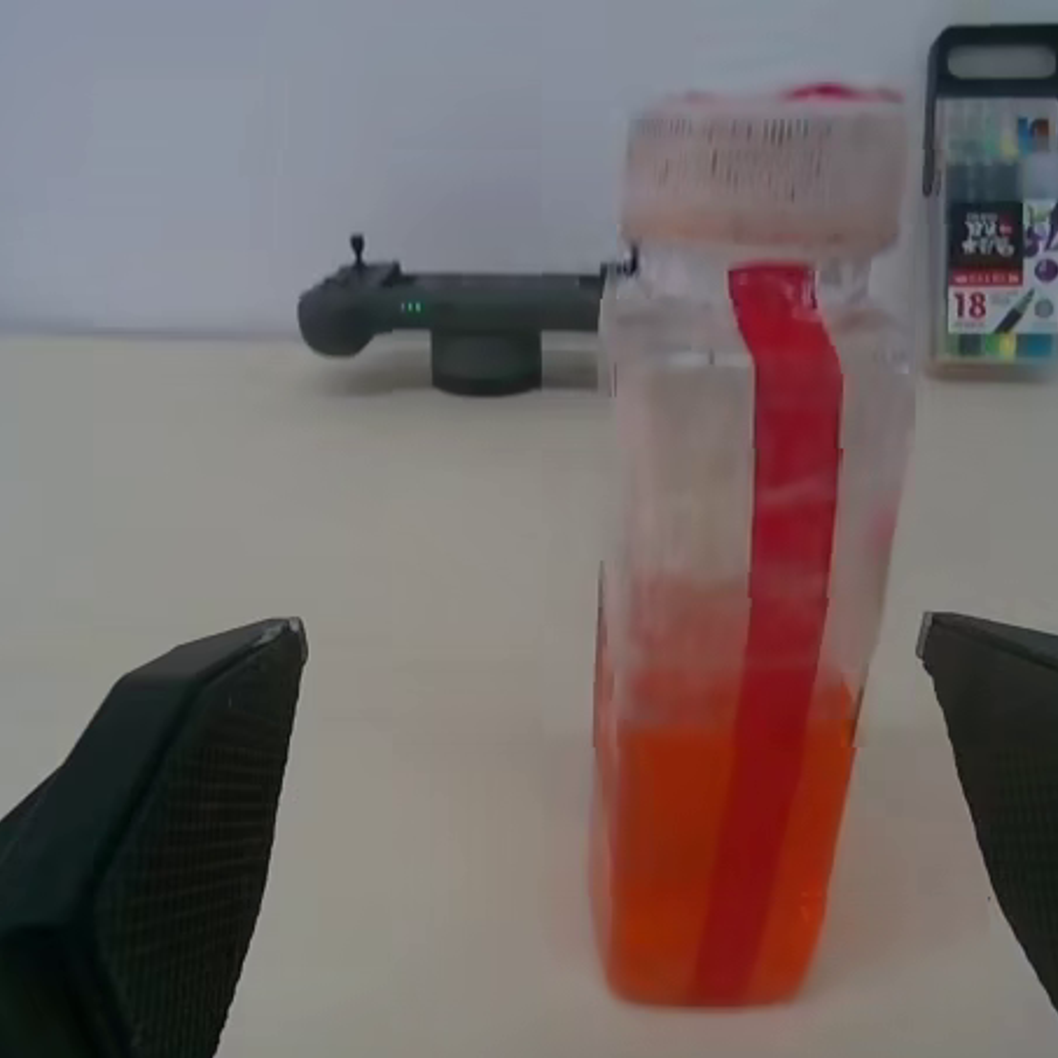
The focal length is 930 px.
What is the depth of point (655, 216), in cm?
12.5
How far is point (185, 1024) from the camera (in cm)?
6.9
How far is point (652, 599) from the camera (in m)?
0.139
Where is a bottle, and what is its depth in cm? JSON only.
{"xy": [757, 374], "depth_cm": 12.1}
